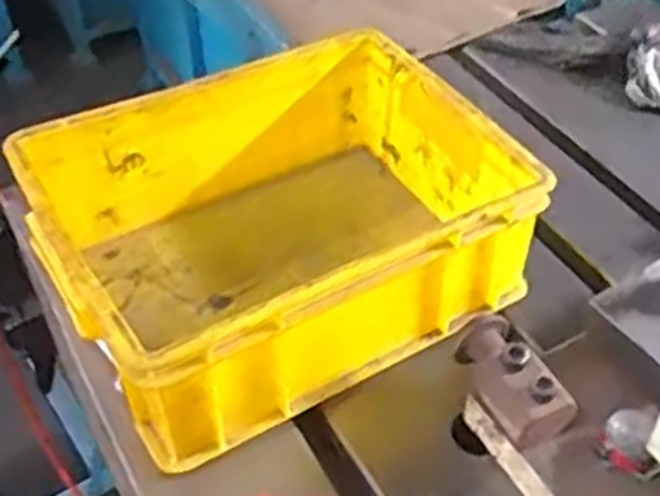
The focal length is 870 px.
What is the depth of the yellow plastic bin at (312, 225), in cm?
70.4
